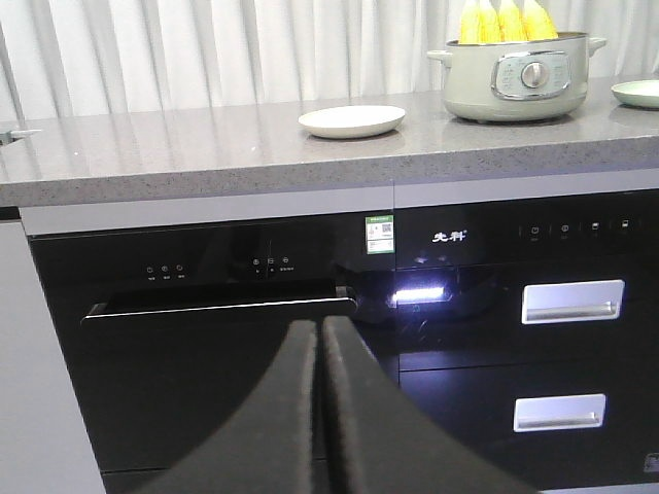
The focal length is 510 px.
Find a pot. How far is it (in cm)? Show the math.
Position in the image: (518, 81)
Edges: (516, 42), (522, 120)
Size in the image = sqrt((522 - 516)^2 + (120 - 42)^2) = 78 px
Physical size ≈ 12.4 cm
Distance = focal length * physical size / size in the image = 510 * 12.4 / 78 = 81.1 cm
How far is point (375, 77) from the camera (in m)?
1.324
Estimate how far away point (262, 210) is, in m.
0.798
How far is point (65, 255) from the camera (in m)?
0.820
